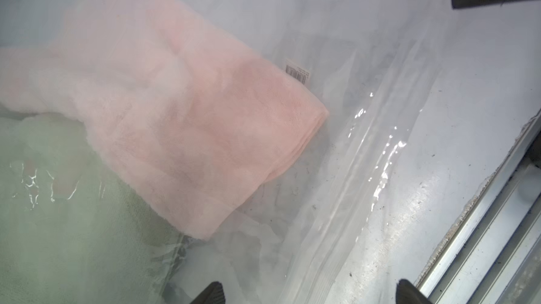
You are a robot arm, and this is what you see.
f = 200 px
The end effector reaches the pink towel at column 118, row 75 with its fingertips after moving 18.2 cm to the left, 7.7 cm up and 16.3 cm forward.
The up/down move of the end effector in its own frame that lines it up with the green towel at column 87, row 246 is 6.4 cm down.
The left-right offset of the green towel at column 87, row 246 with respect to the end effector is 20.9 cm to the left.
